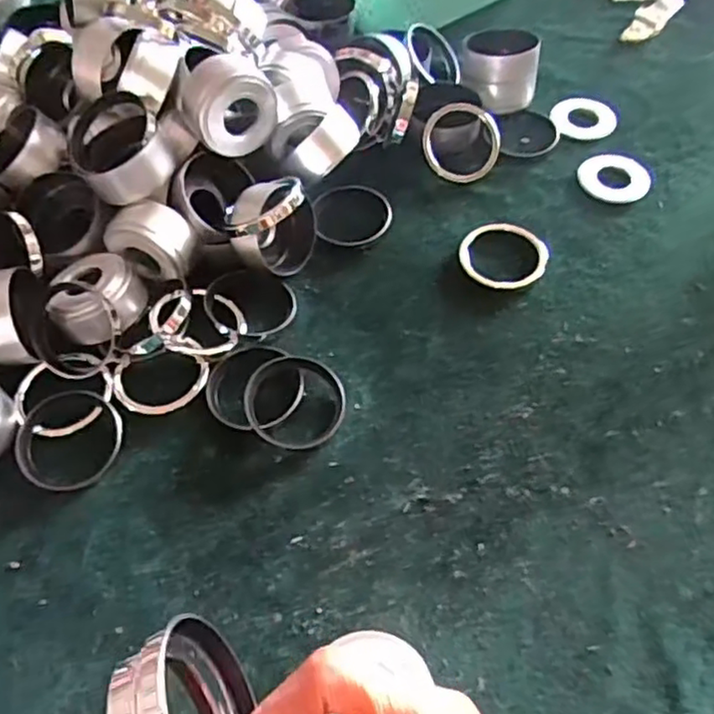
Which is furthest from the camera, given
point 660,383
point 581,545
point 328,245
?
point 328,245

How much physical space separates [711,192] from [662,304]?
0.445 ft

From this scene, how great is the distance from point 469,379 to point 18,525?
1.026 feet

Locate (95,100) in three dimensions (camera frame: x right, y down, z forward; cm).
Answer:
(-19.8, -19.4, 50.1)

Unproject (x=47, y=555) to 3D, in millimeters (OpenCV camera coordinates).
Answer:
(-192, 123, 411)

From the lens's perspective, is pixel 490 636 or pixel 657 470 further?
pixel 657 470

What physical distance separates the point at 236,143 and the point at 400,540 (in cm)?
31.8

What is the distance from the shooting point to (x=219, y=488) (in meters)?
0.434

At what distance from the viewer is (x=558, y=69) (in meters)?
0.659

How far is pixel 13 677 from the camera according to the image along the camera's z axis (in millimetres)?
371

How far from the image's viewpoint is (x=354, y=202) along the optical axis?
56.0 cm

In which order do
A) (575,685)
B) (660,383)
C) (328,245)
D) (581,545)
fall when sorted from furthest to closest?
1. (328,245)
2. (660,383)
3. (581,545)
4. (575,685)

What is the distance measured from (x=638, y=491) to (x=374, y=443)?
0.171 m

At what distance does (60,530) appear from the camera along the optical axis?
1.377 ft

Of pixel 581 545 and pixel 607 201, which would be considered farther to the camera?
pixel 607 201

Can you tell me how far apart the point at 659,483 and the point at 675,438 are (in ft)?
0.125

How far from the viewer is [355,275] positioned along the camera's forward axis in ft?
1.733

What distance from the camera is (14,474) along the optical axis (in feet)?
1.433

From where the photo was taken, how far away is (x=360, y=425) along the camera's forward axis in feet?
1.483

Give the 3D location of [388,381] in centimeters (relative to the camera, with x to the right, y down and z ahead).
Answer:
(2.2, 1.8, 47.3)

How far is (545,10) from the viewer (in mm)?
720

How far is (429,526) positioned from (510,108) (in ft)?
1.310

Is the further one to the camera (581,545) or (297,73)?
(297,73)
